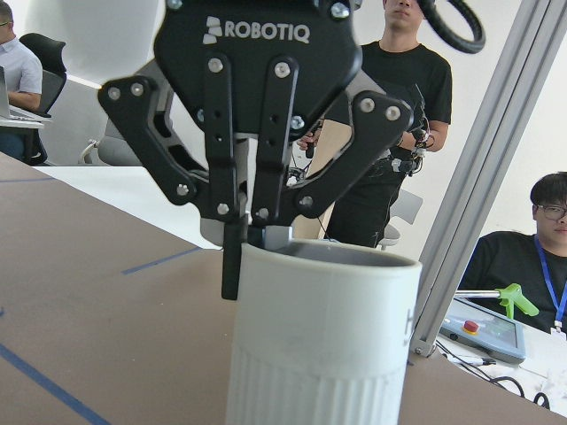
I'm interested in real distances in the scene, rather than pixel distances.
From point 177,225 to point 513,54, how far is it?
899mm

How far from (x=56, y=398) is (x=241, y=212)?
312 millimetres

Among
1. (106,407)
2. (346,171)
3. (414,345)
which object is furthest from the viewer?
(414,345)

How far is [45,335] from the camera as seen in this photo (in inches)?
16.81

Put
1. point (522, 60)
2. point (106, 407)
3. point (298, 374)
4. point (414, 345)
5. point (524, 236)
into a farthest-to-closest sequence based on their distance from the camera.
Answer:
point (524, 236) > point (414, 345) > point (522, 60) > point (106, 407) > point (298, 374)

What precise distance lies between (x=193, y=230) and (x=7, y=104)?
1258 millimetres

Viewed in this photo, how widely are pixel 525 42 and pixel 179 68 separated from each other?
0.51m

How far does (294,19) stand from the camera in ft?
0.46

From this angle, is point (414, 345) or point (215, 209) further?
point (414, 345)

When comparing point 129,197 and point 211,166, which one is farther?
point 129,197

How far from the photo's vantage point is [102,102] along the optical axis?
15.1 cm

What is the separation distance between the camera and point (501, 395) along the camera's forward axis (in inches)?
22.58

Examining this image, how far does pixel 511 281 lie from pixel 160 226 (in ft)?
3.75

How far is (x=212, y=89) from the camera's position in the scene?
0.14m

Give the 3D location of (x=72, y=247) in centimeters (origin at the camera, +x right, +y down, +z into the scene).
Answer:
(-32.7, 5.6, 63.0)

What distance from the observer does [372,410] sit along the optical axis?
131 millimetres

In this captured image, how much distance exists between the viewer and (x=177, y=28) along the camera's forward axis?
5.65 inches

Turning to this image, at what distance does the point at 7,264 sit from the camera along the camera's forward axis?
534 mm

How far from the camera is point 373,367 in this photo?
5.14 inches

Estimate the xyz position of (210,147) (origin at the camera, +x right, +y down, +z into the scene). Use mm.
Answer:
(-27, -23, 149)

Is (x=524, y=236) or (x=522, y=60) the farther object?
(x=524, y=236)

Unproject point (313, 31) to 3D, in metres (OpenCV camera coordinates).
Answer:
(0.010, -0.061, 0.140)

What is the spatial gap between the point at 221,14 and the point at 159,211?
44.82 inches
